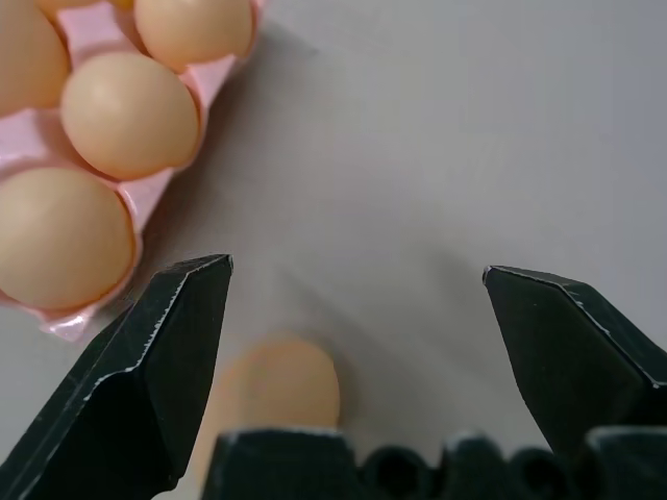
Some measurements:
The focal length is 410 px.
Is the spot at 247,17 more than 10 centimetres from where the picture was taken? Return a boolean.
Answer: True
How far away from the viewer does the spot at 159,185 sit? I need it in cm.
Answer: The distance from the camera to the spot at 159,185 is 11.9 centimetres.
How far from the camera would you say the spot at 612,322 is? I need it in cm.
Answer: The spot at 612,322 has a depth from the camera of 6.5 centimetres.
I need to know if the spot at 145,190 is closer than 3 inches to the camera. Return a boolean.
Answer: False
